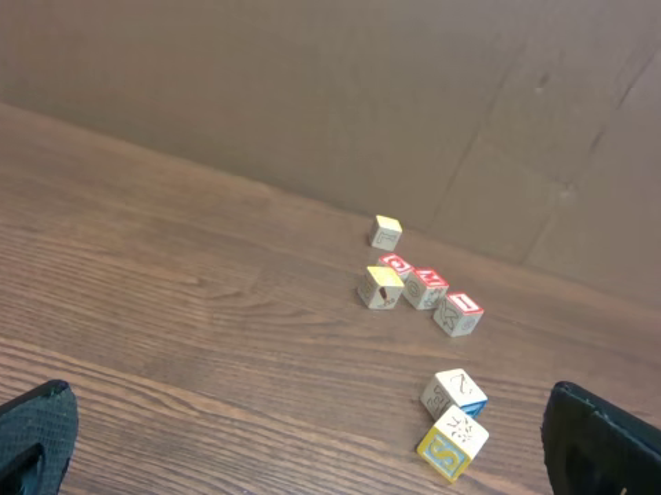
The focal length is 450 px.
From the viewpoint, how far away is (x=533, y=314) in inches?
21.05

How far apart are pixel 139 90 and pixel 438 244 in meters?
0.455

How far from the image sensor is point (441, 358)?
1.340 ft

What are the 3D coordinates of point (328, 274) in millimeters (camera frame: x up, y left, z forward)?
(-28, 3, 466)

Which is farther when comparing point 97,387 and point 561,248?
point 561,248

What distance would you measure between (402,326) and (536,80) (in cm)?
34.3

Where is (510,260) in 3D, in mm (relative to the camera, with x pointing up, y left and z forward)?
(-19, -257, 658)

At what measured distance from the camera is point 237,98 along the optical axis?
1.896 ft

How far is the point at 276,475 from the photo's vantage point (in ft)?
0.854

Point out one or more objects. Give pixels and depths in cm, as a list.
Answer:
- desk (138, 316): 33.0 cm
- cardboard wall (276, 83): 56.6 cm

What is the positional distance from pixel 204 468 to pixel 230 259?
219 millimetres

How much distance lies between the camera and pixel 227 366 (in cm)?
31.9

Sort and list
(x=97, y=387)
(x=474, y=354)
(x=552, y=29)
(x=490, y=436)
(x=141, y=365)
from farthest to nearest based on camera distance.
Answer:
(x=552, y=29)
(x=474, y=354)
(x=490, y=436)
(x=141, y=365)
(x=97, y=387)

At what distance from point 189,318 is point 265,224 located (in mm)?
189

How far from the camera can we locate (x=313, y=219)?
0.566m

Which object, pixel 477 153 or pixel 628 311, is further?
pixel 628 311

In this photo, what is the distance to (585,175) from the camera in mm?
593

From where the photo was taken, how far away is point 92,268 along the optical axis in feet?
1.174
